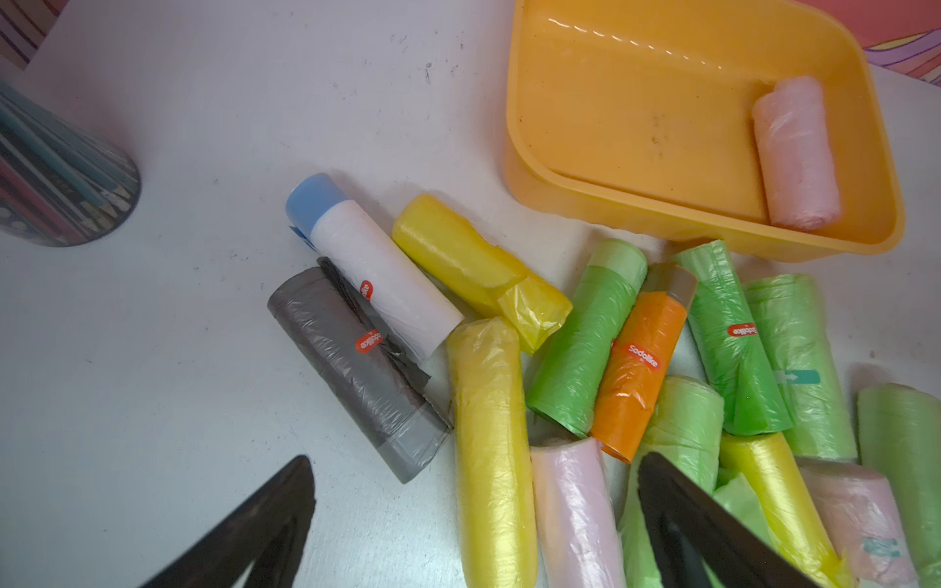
Query: How long does the white roll @ (328, 217) measure from end to end?
Result: about 5.7 inches
Query: The white roll @ (328, 217) — how wide is it in reality?
Result: about 1.6 inches
Query: Distance of the white roll @ (328, 217) from the lens?
Result: about 9.1 inches
Query: What is the direct line distance between the pink roll @ (802, 192) and the white roll @ (328, 217)?
Result: about 16.8 inches
